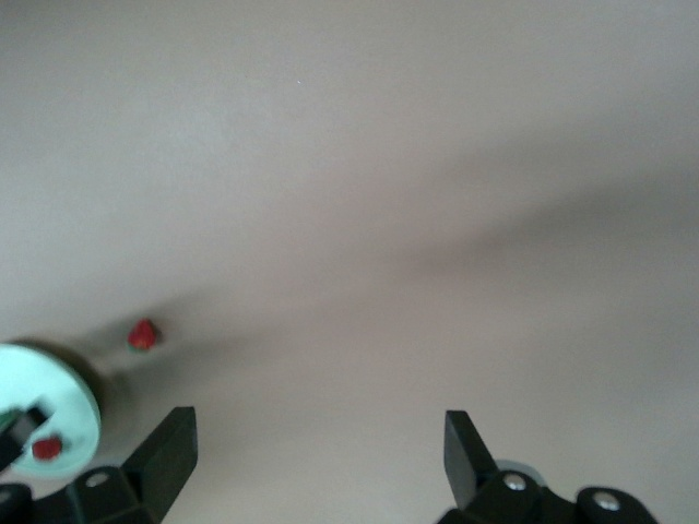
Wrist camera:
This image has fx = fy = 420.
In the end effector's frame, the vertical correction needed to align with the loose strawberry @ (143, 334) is 2.5 in down.
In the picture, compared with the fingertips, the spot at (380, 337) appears higher.
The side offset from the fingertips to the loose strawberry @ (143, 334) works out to 9.2 in left.
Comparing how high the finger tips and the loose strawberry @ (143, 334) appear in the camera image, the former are lower.
